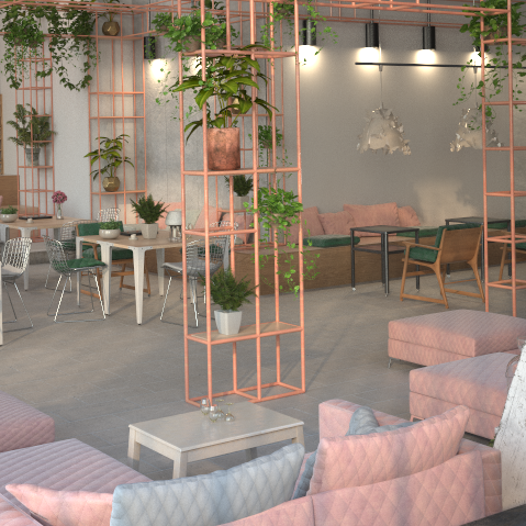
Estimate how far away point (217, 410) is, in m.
5.420
